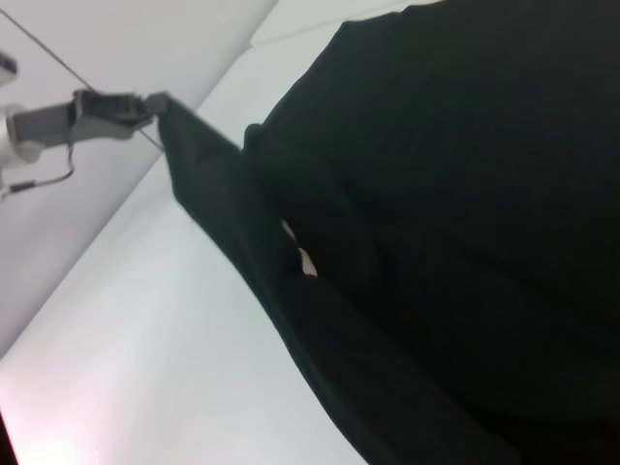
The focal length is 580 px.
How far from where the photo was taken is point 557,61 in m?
0.39

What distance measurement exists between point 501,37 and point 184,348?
351mm

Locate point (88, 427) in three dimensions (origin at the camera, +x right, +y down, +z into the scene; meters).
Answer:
(-0.198, 0.169, 0.517)

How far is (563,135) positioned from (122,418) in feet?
1.30

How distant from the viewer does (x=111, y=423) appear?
0.49 m

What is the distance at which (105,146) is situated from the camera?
32.92 inches

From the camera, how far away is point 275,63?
2.538ft

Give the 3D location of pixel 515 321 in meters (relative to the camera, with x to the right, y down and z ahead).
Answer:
(0.101, 0.044, 0.297)

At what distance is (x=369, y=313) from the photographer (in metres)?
0.37

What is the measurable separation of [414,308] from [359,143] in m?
0.19

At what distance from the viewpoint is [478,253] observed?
0.34 meters

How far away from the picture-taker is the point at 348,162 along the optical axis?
0.48 metres

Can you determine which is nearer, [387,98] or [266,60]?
[387,98]

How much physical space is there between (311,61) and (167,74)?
11.12 inches

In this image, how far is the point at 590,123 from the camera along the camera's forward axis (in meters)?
0.34

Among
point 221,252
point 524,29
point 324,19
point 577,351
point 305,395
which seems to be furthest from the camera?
point 324,19

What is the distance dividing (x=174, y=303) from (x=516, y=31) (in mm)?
371

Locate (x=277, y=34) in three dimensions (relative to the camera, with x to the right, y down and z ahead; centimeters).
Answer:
(-5.5, -28.6, 84.2)

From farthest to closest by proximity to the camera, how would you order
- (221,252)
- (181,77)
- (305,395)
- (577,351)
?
(181,77) → (221,252) → (305,395) → (577,351)

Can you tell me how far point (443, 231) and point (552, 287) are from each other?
0.292 feet

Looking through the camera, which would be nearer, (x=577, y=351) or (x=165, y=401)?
(x=577, y=351)

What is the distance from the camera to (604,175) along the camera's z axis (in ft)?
1.02

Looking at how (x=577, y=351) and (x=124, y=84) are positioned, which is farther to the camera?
(x=124, y=84)
